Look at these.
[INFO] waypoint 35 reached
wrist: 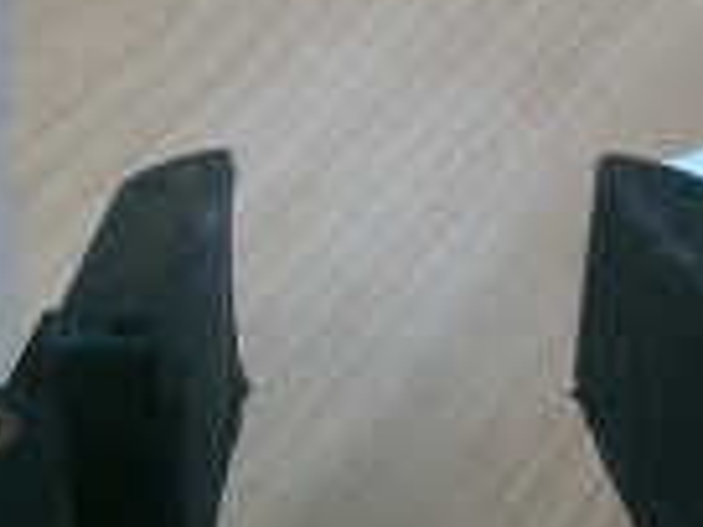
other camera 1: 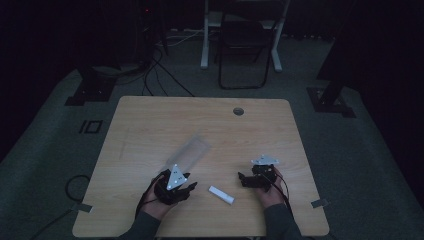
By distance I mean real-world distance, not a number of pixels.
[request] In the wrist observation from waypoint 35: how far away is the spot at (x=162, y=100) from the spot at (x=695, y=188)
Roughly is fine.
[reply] 133 millimeters.
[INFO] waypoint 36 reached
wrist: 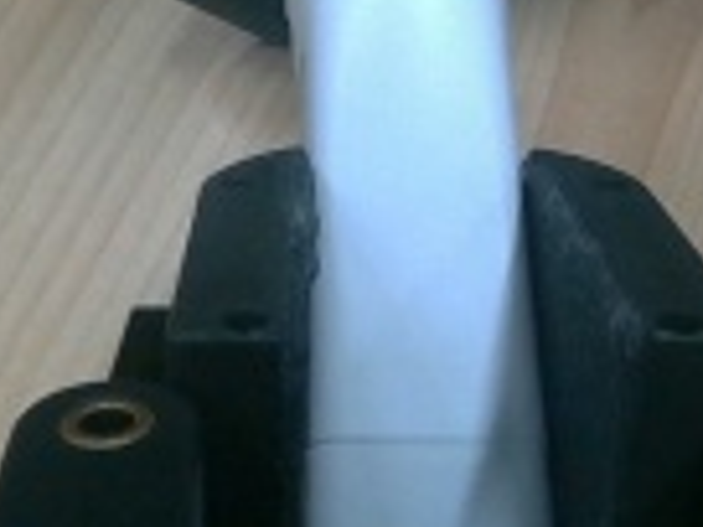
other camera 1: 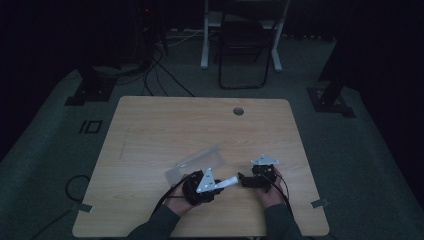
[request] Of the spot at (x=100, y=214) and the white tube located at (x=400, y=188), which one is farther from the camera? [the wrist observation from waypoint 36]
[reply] The spot at (x=100, y=214).
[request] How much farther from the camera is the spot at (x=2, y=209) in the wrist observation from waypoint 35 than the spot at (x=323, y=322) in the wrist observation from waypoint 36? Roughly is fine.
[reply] 106 millimeters.
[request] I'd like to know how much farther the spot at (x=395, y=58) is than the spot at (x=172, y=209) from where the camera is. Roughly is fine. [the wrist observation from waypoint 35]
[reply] 123 millimeters.
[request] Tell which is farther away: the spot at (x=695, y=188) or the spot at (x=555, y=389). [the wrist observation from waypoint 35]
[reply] The spot at (x=555, y=389).
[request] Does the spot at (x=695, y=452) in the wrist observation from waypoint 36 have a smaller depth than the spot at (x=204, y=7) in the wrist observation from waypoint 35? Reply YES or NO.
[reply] YES.
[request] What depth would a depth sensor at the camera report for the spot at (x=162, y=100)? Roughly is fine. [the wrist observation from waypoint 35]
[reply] 213 millimeters.
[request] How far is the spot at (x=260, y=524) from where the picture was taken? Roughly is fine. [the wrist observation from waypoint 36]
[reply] 80 millimeters.
